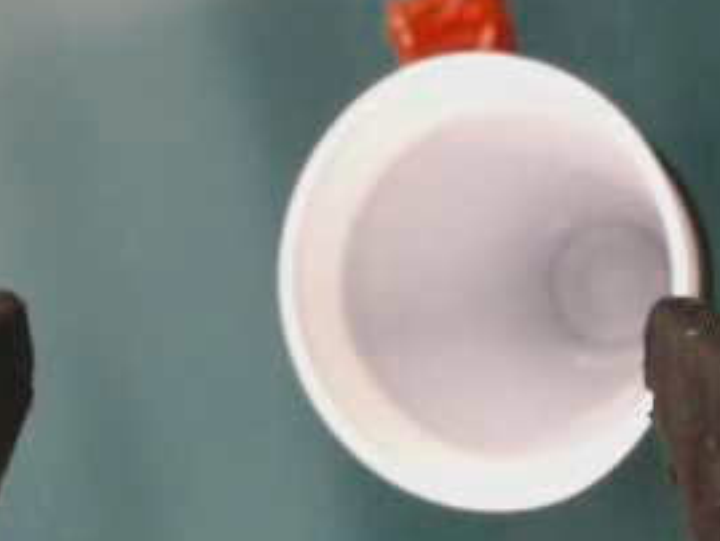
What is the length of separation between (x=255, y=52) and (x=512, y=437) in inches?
4.94

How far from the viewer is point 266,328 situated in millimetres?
394

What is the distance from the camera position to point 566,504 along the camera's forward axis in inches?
14.93

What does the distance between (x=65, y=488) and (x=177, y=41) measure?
0.110m

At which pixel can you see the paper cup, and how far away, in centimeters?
[485,277], 35.6 centimeters

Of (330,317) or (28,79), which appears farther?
(28,79)

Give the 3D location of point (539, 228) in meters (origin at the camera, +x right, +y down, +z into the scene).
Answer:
(0.039, -0.009, 0.363)

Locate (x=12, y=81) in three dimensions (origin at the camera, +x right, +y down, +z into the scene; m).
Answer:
(-0.084, -0.046, 0.408)

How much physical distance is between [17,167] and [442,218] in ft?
0.391

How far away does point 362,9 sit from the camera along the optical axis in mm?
397

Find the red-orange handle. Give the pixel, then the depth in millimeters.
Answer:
[453, 14], 327 millimeters

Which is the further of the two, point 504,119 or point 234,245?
point 234,245

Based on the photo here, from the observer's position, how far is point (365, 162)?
0.319m

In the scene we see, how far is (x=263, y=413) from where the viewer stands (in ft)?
1.286

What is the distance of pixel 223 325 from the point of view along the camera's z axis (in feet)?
1.297

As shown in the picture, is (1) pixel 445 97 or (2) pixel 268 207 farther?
(2) pixel 268 207

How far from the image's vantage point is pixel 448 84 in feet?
1.013

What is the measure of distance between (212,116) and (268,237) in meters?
0.032

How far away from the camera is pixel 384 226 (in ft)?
1.083
